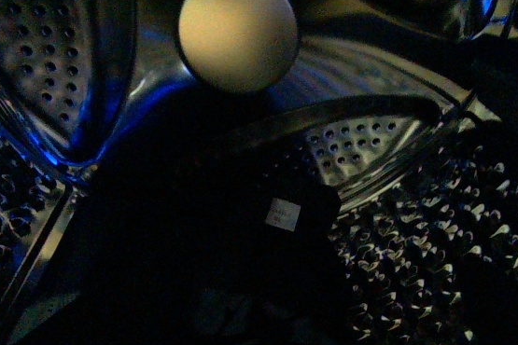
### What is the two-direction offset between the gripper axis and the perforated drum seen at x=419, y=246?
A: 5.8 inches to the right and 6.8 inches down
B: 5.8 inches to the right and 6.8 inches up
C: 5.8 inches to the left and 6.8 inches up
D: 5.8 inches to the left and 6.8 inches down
A

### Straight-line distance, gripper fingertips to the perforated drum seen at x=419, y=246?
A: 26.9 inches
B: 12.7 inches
B

